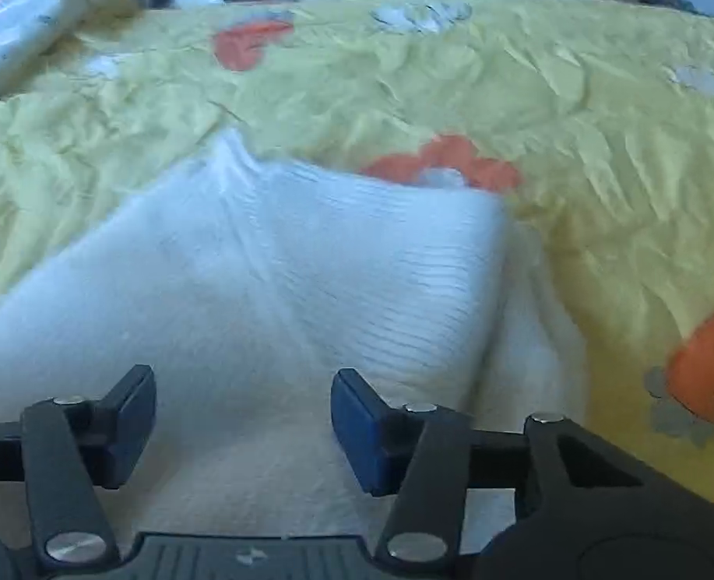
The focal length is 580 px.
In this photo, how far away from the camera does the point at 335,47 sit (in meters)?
0.519

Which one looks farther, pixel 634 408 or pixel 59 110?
pixel 59 110

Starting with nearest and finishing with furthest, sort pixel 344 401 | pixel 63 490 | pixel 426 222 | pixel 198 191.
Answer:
pixel 63 490 → pixel 344 401 → pixel 426 222 → pixel 198 191

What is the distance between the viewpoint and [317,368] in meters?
0.198

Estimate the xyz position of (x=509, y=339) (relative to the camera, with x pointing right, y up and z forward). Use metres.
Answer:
(0.057, -0.019, 0.212)

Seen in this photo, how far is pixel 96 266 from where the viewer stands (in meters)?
0.241

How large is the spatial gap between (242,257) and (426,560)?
0.680 ft

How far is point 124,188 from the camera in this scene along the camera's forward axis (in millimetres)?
390

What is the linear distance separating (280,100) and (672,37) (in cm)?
39.7

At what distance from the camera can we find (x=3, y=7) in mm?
600

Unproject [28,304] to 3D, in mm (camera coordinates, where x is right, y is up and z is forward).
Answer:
(-137, -8, 216)

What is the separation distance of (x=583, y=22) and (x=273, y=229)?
0.434 meters

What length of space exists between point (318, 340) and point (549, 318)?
0.301 ft

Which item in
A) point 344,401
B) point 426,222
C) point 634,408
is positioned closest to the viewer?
point 344,401

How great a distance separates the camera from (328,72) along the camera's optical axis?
48.4cm

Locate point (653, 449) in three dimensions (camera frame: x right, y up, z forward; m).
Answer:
(0.123, -0.066, 0.209)

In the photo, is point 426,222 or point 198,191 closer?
point 426,222

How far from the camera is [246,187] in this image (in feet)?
1.014

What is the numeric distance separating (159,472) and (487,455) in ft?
0.407

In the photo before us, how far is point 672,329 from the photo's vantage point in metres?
0.251

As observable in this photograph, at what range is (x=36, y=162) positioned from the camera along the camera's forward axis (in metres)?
0.432
